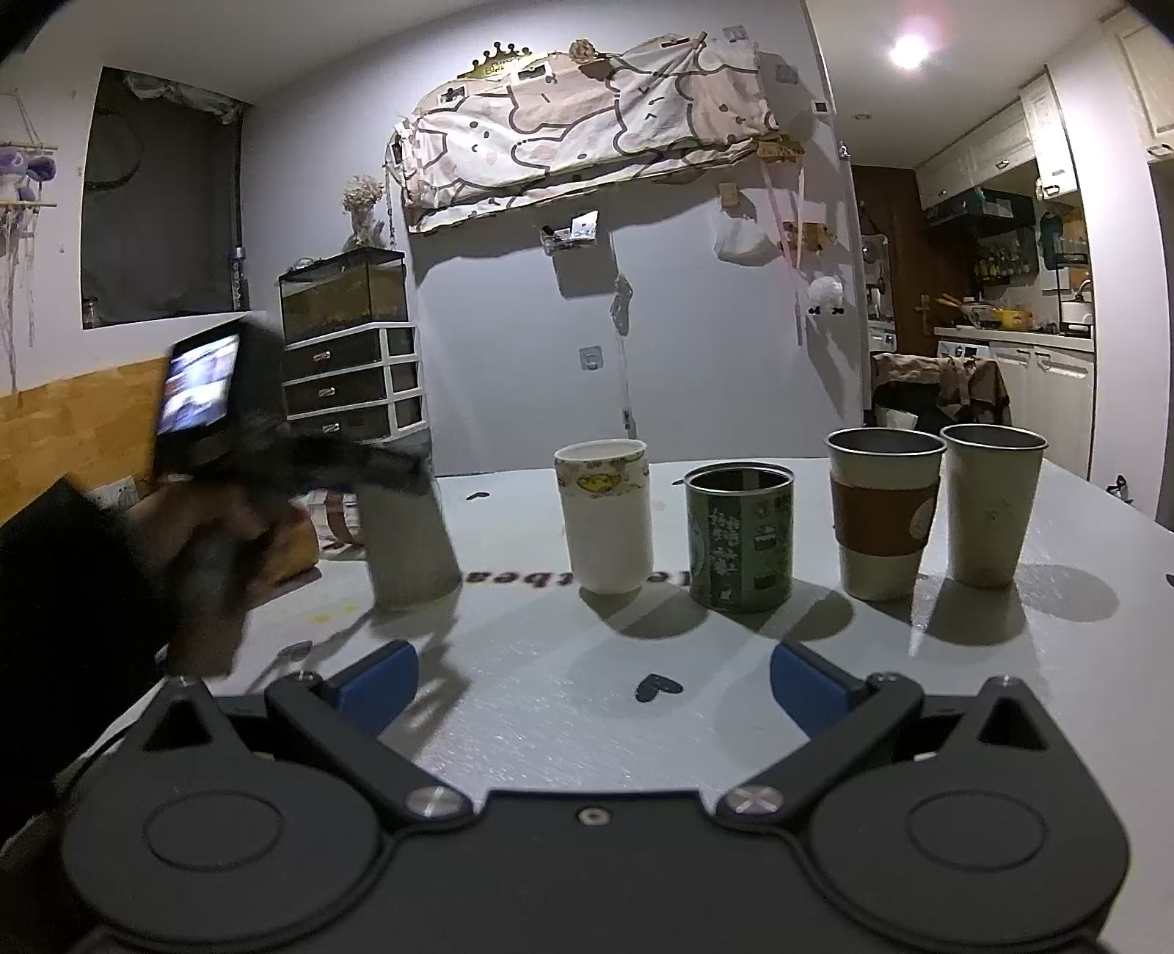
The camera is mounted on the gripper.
### the white cup at 601,475, width
1: 2.6cm
2: 8.5cm
3: 3.8cm
4: 5.7cm
4: 5.7cm

### How do the brown-sleeved cup at 886,472 and the white cup at 601,475 compare, which is closer to the camera?
1: the brown-sleeved cup
2: the white cup
1: the brown-sleeved cup

### Is the green can at 739,505's width under 2.9cm?
1: No
2: Yes
1: No

### Give an estimate of the overall length of the white cup at 601,475.
1: 10.7cm
2: 18.3cm
1: 10.7cm

### Tell me the distance between the camera and the green can at 739,505.
1: 59.4cm
2: 16.8cm
3: 31.6cm
3: 31.6cm

